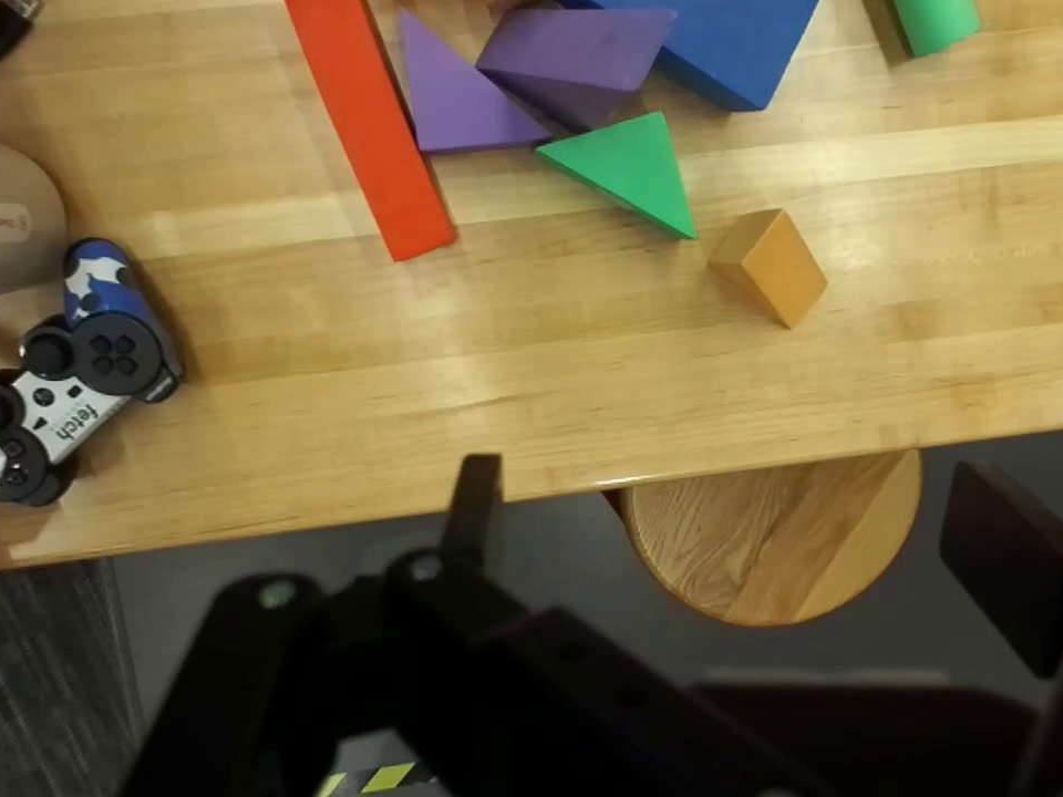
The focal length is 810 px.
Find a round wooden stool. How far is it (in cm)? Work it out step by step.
Location: (772, 542)
Endpoints: (643, 564), (911, 528)
Size in pixels = sqrt((911 - 643)**2 + (564 - 528)**2) = 270 px
Physical size ~ 30.3 cm
Distance from the camera = focal length * physical size / size in pixels = 810 * 30.3 / 270 = 90.9 cm
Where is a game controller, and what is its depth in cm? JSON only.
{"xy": [85, 378], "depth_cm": 43.9}
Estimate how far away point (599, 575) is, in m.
1.592
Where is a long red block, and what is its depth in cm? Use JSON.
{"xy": [373, 133], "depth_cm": 43.6}
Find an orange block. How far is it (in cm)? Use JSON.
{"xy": [776, 271], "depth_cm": 46.0}
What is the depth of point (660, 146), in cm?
45.2
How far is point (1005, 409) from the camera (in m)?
0.550
